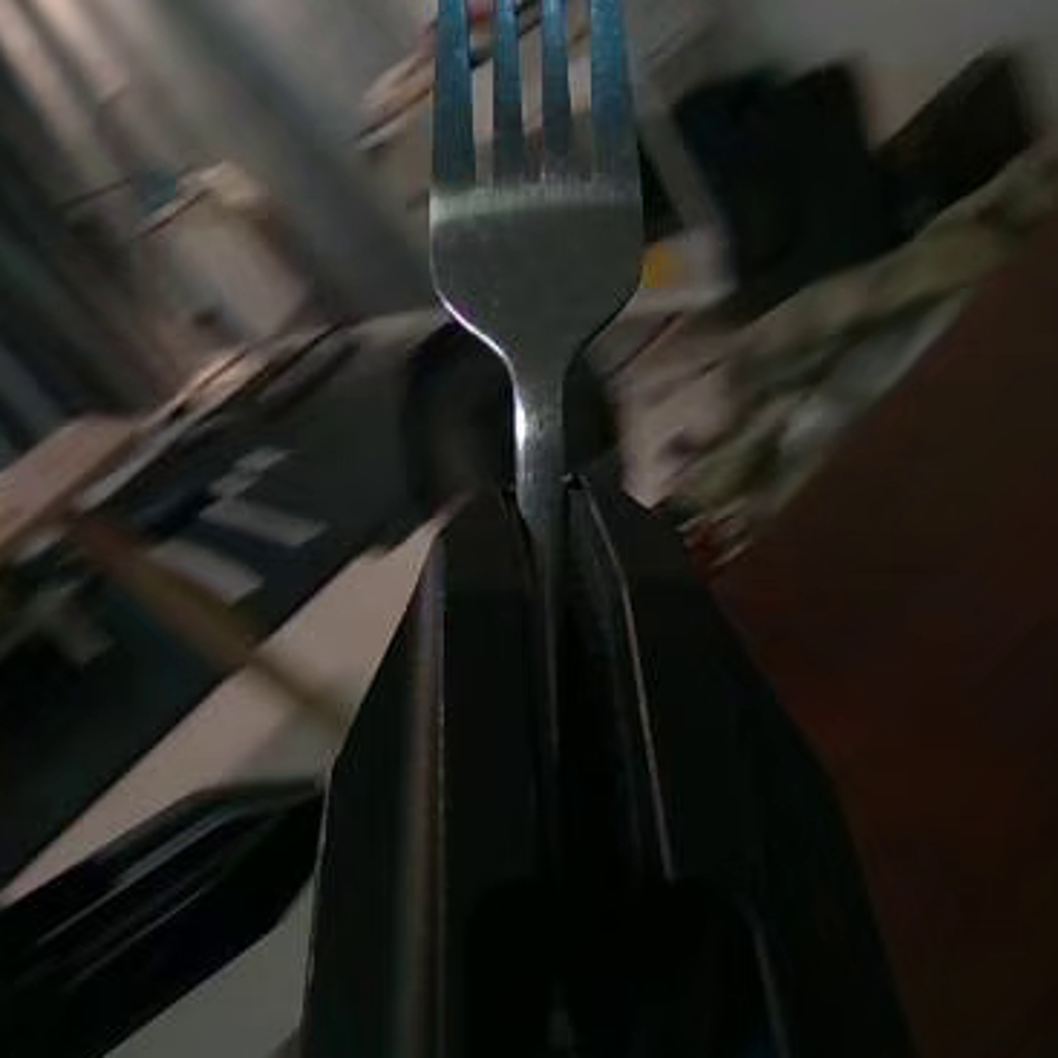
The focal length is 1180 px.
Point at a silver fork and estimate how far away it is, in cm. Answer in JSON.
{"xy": [537, 237], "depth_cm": 12.7}
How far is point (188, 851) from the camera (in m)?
0.223
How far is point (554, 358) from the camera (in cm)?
12.5
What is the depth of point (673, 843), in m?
0.066
